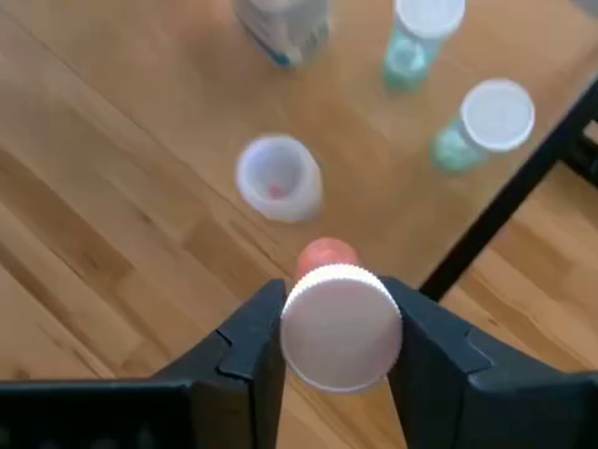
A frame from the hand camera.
[request] Find which of the spot at [434, 359] and the spot at [437, 119] lies farther from the camera.
[reply] the spot at [437, 119]
[request] Find which of the spot at [393, 296] and the spot at [425, 86] lies farther from the camera.
[reply] the spot at [425, 86]
[request] Find which of the pink-red bottle at pixel [338, 318] and the spot at [166, 220] lies farther from the camera.
[reply] the spot at [166, 220]
